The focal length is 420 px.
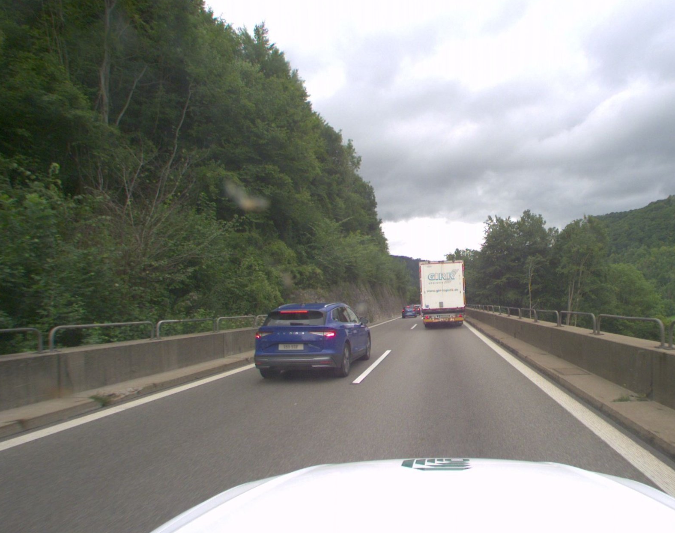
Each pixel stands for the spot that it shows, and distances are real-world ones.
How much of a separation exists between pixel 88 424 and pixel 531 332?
35.0ft

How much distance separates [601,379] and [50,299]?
12.8m

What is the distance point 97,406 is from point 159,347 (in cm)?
272

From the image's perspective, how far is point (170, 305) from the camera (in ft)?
61.7

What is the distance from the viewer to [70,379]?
7749 millimetres

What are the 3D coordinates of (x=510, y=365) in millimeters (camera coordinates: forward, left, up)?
(9059, -4074, -2291)

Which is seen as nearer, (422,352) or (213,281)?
(422,352)

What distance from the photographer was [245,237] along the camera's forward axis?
23519mm

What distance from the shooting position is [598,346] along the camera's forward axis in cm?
661

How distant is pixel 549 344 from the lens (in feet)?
32.2

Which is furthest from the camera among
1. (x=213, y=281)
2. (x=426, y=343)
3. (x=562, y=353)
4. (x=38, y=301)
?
(x=213, y=281)

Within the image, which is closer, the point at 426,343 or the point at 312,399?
the point at 312,399

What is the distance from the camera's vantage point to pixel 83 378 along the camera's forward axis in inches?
315

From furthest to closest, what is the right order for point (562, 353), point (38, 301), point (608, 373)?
point (38, 301) → point (562, 353) → point (608, 373)

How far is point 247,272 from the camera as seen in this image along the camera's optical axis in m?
24.0

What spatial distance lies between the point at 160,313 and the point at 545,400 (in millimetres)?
14994

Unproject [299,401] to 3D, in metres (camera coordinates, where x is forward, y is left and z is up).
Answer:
(7.06, 0.58, -2.23)

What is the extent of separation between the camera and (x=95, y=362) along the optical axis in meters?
8.20

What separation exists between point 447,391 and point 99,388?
19.9 ft

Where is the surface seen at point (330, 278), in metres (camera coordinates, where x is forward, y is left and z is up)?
(31.25, 0.27, -0.90)

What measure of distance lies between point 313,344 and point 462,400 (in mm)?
2808

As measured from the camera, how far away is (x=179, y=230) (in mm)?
20057

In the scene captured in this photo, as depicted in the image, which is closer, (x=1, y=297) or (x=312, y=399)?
(x=312, y=399)
